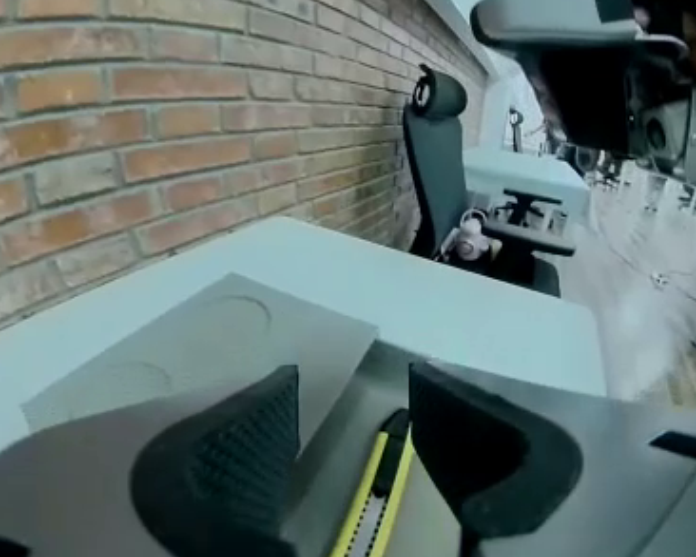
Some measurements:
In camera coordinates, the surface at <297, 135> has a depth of 0.558 m.
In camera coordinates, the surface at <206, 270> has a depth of 0.403 m.
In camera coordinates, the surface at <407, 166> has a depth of 1.096 m.
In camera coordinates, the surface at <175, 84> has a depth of 0.318 m.
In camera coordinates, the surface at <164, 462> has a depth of 0.048 m.
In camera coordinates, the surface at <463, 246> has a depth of 1.054 m.
